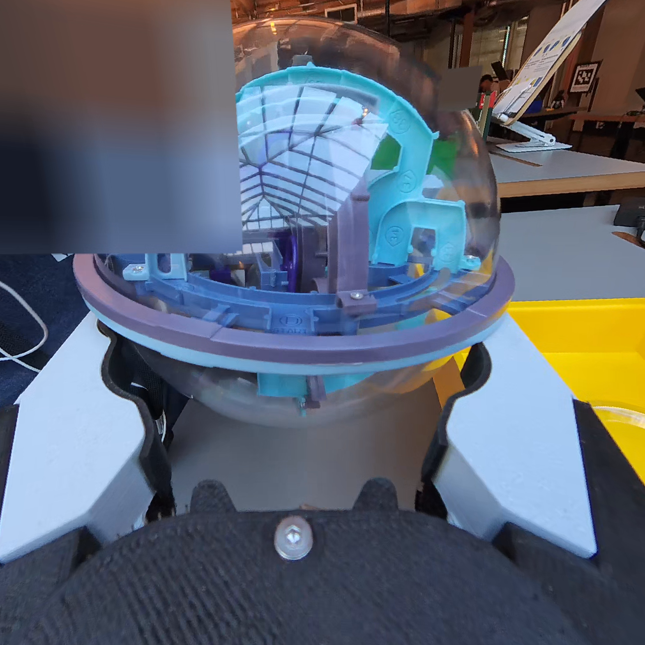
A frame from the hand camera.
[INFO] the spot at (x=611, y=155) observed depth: 239.5 cm
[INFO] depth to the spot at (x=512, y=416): 7.8 cm
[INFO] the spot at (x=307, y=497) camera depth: 23.1 cm
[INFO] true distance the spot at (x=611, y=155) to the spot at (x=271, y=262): 326.0 cm
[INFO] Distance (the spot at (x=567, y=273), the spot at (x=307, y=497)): 45.6 cm
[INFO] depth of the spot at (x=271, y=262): 9.0 cm
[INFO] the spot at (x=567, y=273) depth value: 47.1 cm
